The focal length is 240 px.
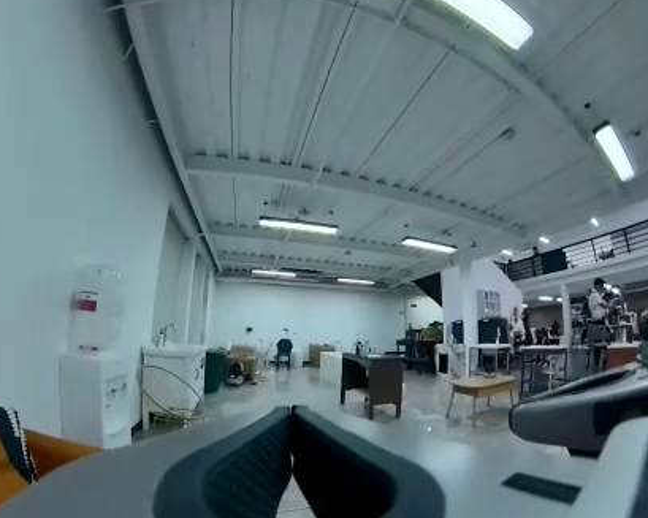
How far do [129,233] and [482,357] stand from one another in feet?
19.965

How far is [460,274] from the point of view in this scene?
4950 millimetres

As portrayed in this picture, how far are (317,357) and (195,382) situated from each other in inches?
112.53

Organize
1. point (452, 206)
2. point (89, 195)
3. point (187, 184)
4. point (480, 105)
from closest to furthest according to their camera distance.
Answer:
1. point (89, 195)
2. point (480, 105)
3. point (187, 184)
4. point (452, 206)

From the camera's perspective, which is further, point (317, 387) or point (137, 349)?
point (317, 387)

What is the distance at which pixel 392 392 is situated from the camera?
265.4 centimetres

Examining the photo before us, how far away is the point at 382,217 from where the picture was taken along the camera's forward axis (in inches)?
158.44

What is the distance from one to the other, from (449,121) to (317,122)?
1.250m

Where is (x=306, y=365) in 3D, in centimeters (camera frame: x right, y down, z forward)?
(-31.3, 212.5, 448.2)

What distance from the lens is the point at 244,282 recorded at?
4.630m

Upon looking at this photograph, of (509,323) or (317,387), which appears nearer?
(317,387)

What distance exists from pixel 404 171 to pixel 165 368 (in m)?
3.408

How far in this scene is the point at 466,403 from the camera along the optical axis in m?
2.969

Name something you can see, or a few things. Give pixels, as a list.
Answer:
- water dispenser [99,365]

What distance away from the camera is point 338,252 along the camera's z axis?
4838 mm

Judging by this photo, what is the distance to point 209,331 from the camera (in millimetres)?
4150

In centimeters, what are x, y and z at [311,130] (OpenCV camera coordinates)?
(-9.9, -127.6, 227.4)

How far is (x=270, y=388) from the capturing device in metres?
3.615
